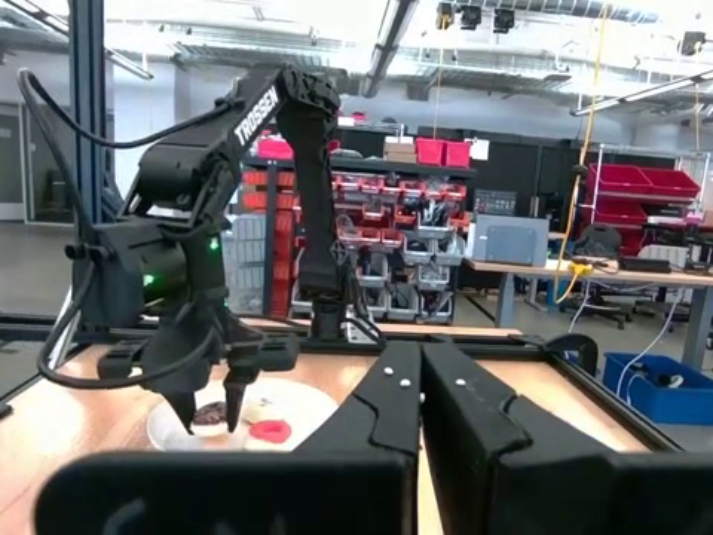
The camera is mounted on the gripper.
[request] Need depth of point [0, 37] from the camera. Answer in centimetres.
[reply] About 473.6 centimetres.
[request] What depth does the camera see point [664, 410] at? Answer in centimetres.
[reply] About 265.4 centimetres.
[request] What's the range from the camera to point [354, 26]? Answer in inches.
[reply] About 181.5 inches.
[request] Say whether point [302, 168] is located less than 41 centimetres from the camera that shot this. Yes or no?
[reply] No.
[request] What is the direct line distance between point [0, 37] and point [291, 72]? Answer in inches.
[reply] About 226.0 inches.
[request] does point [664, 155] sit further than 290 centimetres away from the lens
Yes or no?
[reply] Yes.
